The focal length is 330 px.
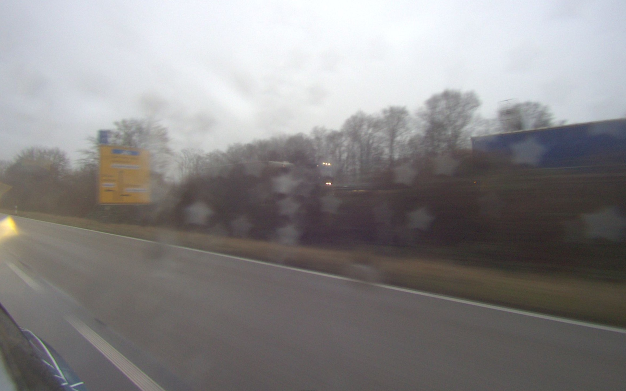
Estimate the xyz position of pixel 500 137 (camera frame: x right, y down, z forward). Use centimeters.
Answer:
(1266, -368, 2145)

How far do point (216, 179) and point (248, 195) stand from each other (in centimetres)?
433

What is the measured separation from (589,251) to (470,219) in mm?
2815

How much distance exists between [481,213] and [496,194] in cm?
82

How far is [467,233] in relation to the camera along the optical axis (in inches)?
390

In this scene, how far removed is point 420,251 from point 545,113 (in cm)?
1595

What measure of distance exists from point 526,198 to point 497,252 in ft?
5.51

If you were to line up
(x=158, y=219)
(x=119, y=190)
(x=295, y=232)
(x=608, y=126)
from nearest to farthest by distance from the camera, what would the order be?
1. (x=295, y=232)
2. (x=608, y=126)
3. (x=119, y=190)
4. (x=158, y=219)

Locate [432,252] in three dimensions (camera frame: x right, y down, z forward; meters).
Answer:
(3.66, 1.65, 9.62)

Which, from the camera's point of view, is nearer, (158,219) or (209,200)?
(209,200)

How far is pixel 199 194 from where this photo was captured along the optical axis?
62.3ft

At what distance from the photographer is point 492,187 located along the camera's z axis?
9461 millimetres

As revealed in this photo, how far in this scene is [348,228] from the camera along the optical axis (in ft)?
39.5

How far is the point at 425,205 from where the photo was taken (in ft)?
34.9

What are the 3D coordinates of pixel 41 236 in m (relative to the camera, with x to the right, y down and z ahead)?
(-11.66, 1.79, 14.21)

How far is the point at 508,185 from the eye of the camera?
347 inches

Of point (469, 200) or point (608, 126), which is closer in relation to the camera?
point (469, 200)

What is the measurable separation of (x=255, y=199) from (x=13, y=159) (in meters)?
76.2

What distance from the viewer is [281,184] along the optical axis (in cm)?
1467

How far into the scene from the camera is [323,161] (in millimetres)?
15713

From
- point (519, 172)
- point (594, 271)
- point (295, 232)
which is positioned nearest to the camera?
point (594, 271)

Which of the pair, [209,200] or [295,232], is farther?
[209,200]

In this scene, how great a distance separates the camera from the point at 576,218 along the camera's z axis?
7750 millimetres
